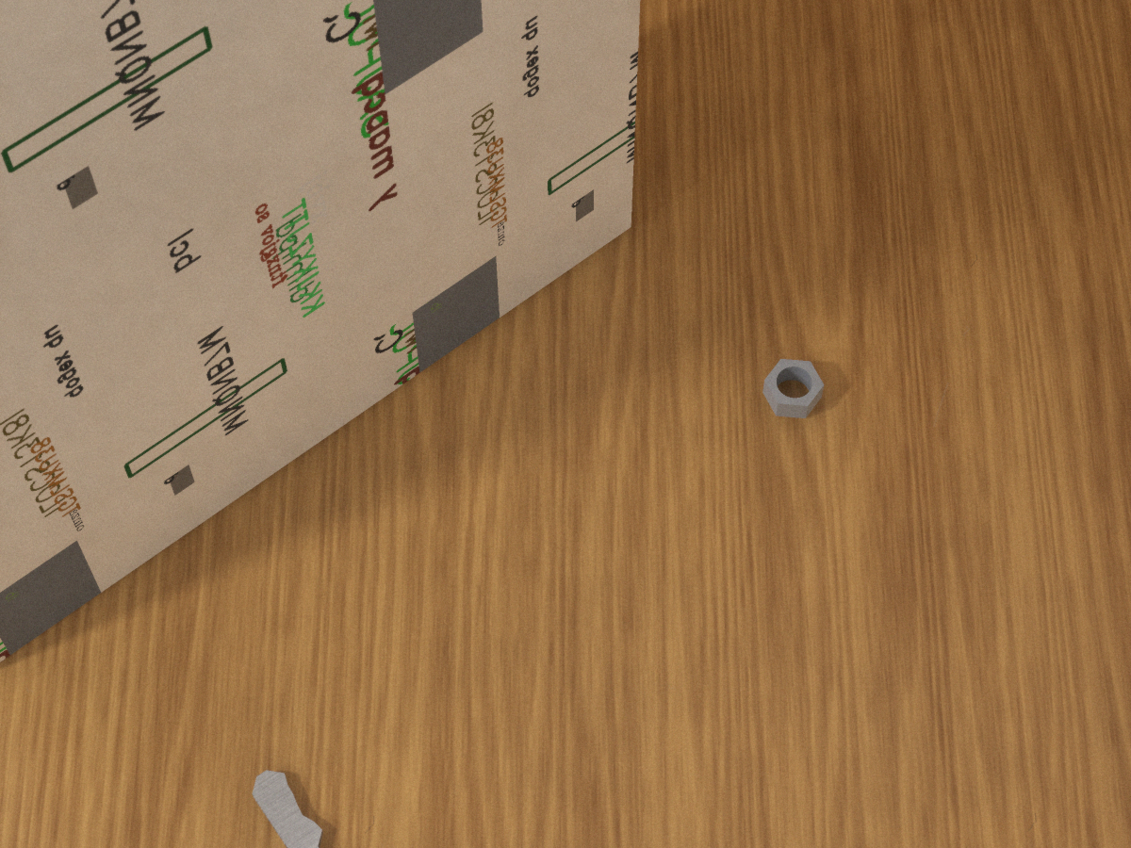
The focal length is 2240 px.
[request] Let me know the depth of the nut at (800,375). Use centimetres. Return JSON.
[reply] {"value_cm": 56.3}
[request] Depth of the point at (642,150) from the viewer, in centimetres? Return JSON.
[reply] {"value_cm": 59.9}
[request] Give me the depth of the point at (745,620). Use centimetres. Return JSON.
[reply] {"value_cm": 53.5}
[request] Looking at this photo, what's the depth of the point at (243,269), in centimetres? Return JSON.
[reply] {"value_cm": 47.5}
